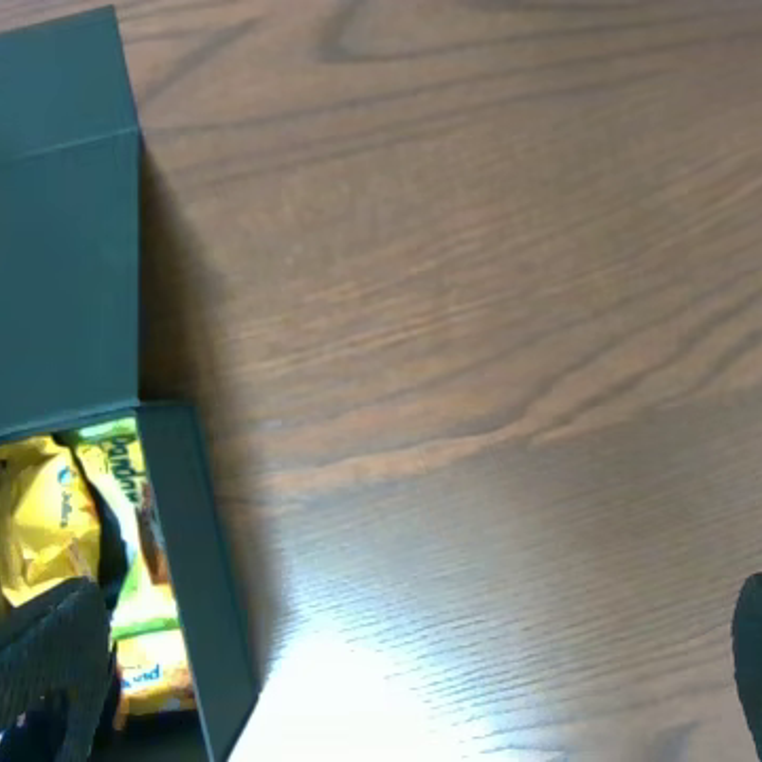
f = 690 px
[request] From the jaws, how far left or right is the yellow Apollo snack packet at pixel [47, 509]? Use a full sentence.
[reply] I need to move sideways to line up with the yellow Apollo snack packet at pixel [47, 509], and the move is 19.6 centimeters left.
[request] Approach-axis distance from fingertips to the yellow Apollo snack packet at pixel [47, 509], please. Use a full sentence.
[reply] The axial distance from the jaws to the yellow Apollo snack packet at pixel [47, 509] is 23.1 centimeters.
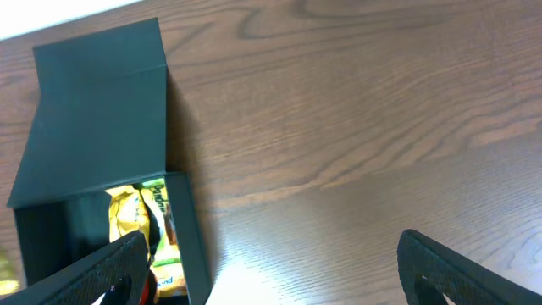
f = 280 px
[request] From the jaws, how far left or right is the yellow Apollo snack packet at pixel [129, 216]? Use a full sentence.
[reply] I need to move sideways to line up with the yellow Apollo snack packet at pixel [129, 216], and the move is 19.1 centimeters left.
[request] Approach-axis distance from fingertips to the box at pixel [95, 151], please. Use a full sentence.
[reply] The axial distance from the jaws to the box is 25.0 centimeters.
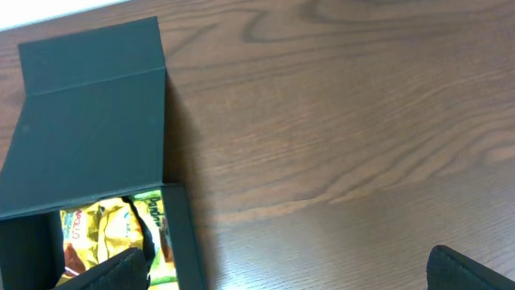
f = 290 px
[request] From the jaws, how far left or right is the yellow Apollo snack packet at pixel [81, 218]? Use a full sentence.
[reply] I need to move sideways to line up with the yellow Apollo snack packet at pixel [81, 218], and the move is 25.8 centimeters left.
[request] Approach-axis distance from fingertips to the box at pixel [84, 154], please. Use a full sentence.
[reply] The axial distance from the jaws to the box is 25.1 centimeters.
